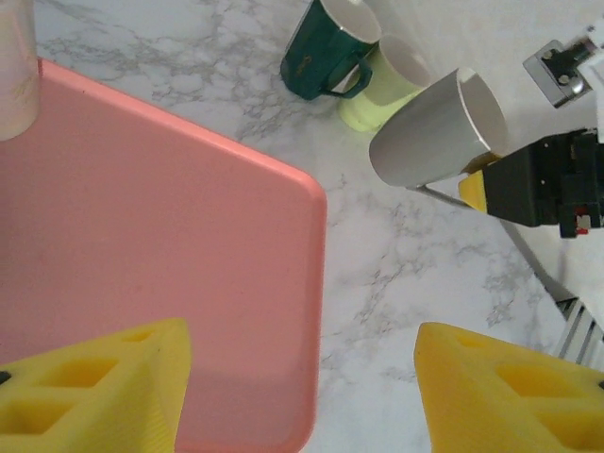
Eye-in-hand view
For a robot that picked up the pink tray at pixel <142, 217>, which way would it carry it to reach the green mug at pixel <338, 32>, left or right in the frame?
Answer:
right
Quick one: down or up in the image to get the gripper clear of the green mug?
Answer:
down
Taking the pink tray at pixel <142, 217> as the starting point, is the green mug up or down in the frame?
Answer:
up
